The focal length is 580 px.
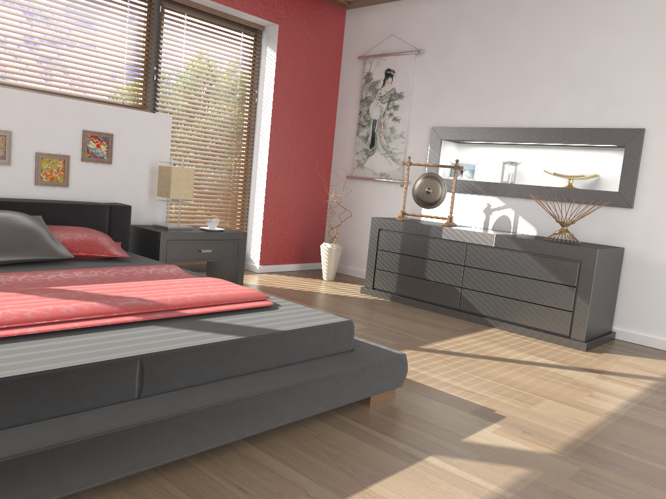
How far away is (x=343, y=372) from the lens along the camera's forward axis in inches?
80.4

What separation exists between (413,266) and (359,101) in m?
1.85

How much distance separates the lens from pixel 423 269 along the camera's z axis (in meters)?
4.17

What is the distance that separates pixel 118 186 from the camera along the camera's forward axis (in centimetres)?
389

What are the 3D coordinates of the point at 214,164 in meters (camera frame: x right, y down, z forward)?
(-0.97, -0.70, 4.75)

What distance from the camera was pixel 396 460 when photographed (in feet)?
5.91

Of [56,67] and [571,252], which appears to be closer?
[571,252]

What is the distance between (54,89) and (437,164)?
9.34 feet

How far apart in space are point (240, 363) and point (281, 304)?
0.59m

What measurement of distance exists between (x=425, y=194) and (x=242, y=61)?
1949mm

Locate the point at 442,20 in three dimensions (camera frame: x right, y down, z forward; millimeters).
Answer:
(885, -1852, 4658)

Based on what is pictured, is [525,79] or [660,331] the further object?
[525,79]

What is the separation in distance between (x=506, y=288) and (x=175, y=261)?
2.16 m

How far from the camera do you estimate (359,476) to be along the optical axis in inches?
66.2

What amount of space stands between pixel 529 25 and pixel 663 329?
2.29m

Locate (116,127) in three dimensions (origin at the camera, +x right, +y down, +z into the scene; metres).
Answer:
(-1.44, -0.81, 3.82)

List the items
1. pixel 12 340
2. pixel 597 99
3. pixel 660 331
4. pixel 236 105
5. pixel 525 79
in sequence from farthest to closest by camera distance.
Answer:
pixel 236 105 → pixel 525 79 → pixel 597 99 → pixel 660 331 → pixel 12 340

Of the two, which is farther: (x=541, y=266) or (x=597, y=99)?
(x=597, y=99)

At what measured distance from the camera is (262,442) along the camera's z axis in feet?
6.02

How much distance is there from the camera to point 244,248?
13.8ft

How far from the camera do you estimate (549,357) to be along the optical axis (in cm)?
319

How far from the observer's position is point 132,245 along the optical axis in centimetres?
393

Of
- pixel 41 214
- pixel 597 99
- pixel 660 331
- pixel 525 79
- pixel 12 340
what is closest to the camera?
pixel 12 340
